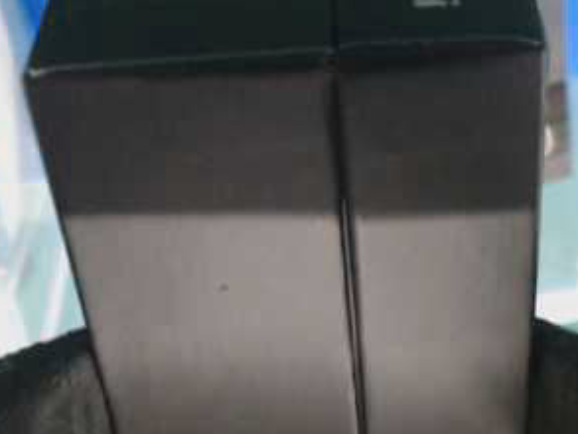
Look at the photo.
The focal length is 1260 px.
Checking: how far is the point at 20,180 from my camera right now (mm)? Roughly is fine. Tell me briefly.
Around 393 millimeters.
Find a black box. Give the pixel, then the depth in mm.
287,273, 134 millimeters
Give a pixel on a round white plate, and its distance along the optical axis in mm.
I can't tell, because I don't see any round white plate.
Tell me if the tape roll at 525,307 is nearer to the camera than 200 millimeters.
I don't see the tape roll anywhere in the frame.
